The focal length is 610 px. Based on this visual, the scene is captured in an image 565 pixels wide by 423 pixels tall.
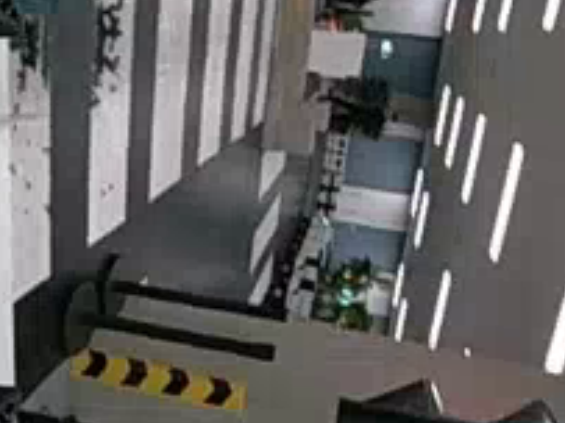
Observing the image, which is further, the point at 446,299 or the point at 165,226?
the point at 446,299

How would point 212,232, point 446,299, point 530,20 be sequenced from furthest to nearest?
1. point 446,299
2. point 530,20
3. point 212,232

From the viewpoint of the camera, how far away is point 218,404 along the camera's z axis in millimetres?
2566

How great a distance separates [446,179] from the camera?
35.597ft

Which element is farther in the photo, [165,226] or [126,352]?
[165,226]

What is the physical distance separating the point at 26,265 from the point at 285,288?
24.698 ft

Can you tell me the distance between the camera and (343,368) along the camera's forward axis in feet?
9.487

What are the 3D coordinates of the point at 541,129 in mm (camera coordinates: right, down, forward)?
(2408, -768, 5769)

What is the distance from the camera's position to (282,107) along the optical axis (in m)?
6.982

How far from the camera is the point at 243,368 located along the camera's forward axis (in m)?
2.789

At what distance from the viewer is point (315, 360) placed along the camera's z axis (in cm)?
292.8

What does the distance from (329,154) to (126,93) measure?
13457 millimetres

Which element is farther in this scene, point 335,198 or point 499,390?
point 335,198

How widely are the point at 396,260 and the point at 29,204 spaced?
14.967m

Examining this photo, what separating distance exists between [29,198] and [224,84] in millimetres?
2685

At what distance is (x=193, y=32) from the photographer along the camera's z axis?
11.994 feet

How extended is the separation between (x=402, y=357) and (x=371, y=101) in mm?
12912

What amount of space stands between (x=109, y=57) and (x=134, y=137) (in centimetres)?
52.7

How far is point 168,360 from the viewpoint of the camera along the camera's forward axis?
2794 millimetres

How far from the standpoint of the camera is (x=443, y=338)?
27.730ft

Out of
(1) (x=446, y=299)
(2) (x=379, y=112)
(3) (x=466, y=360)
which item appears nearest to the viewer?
(3) (x=466, y=360)

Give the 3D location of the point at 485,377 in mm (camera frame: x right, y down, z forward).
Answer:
(976, 802, 2967)

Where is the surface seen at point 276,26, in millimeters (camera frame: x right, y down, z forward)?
(-68, -1984, 6470)
